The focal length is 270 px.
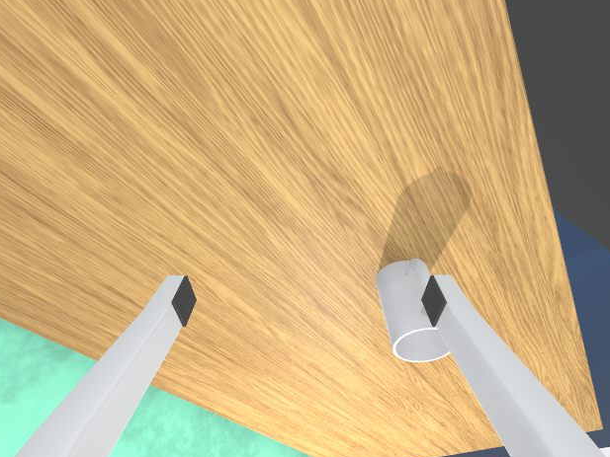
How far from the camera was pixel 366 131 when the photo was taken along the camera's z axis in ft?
0.791

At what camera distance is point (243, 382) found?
53.5 centimetres

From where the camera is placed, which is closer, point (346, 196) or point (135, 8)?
point (135, 8)

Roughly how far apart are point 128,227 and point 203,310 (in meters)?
0.161

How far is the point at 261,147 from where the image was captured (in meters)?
0.252

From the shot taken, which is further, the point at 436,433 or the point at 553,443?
the point at 436,433

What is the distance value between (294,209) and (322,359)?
317mm

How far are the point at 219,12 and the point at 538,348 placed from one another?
2.059 feet

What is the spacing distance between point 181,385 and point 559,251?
26.17 inches

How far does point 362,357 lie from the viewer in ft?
1.548

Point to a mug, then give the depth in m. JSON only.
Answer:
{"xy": [408, 312], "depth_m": 0.278}

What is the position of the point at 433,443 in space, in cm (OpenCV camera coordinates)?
(34.8, 58.1, 72.8)

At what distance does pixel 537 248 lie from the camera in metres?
0.317

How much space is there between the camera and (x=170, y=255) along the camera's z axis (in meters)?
0.335

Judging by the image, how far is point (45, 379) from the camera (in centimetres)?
43.0

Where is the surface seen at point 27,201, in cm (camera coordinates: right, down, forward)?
(-30.0, -2.9, 29.3)

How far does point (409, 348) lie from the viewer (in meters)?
0.306

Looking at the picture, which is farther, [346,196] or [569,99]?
[569,99]
